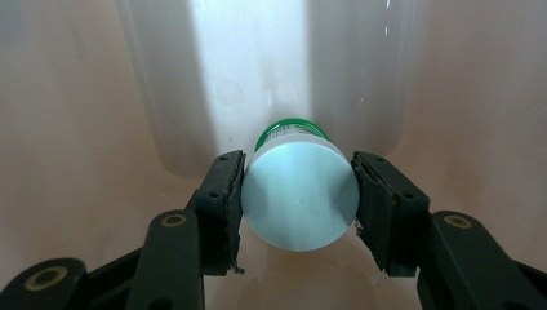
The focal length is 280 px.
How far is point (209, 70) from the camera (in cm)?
14.6
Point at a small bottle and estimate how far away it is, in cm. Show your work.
Pixel: (299, 202)
Edge pixels: (247, 173), (357, 203)
Size in the image = sqrt((357 - 247)^2 + (203 - 173)^2) = 114 px
Physical size ≈ 3.3 cm
Distance from the camera = focal length * physical size / size in the image = 280 * 3.3 / 114 = 8.1 cm
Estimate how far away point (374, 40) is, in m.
0.142
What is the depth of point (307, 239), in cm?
8.0
